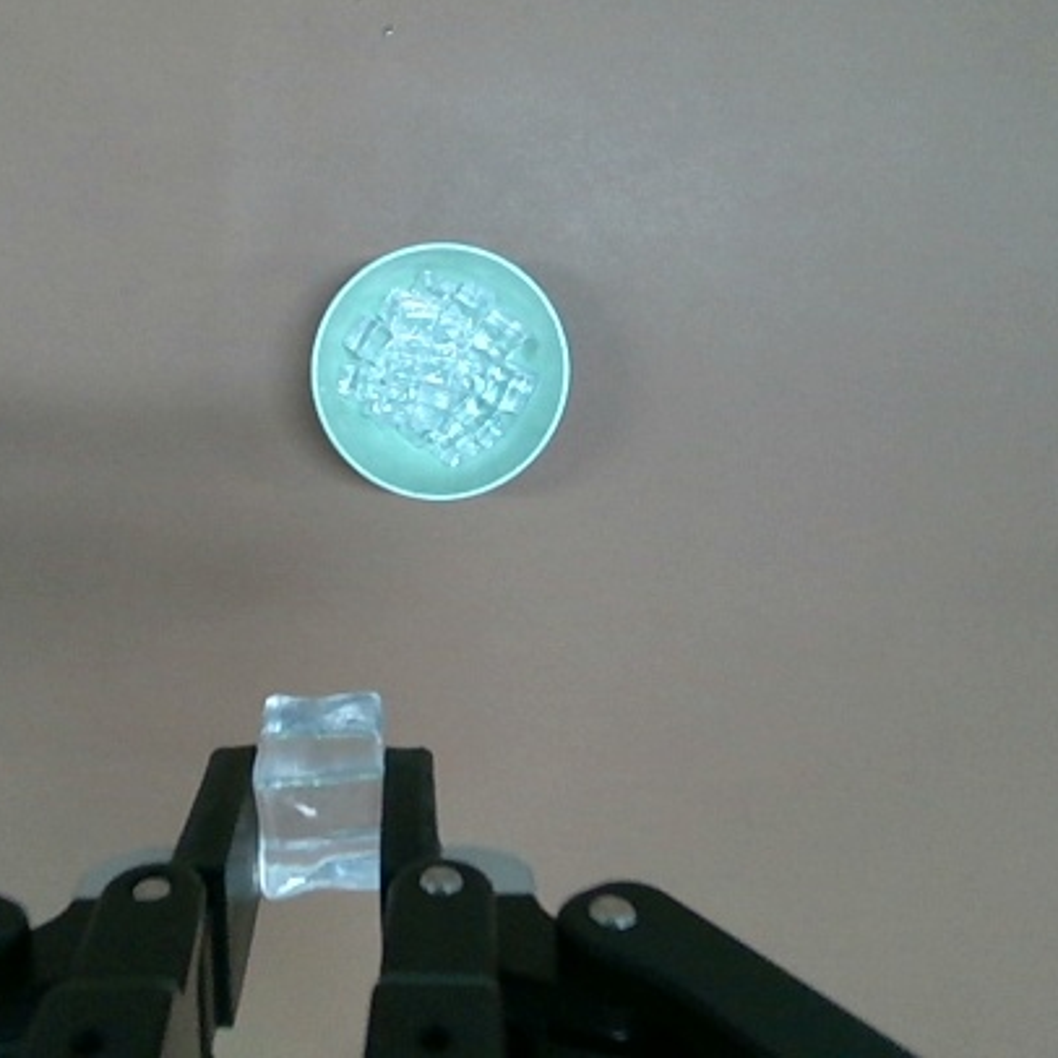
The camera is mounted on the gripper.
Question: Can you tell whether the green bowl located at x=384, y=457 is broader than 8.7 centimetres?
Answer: Yep.

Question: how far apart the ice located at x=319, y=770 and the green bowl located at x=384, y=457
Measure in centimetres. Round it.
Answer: 41 centimetres.

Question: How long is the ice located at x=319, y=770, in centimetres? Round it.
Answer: 3 centimetres.

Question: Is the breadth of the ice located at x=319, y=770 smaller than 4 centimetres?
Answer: Yep.

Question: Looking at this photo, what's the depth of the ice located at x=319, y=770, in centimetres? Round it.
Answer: 14 centimetres.

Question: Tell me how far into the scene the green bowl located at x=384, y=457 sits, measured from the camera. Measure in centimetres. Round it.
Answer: 56 centimetres.

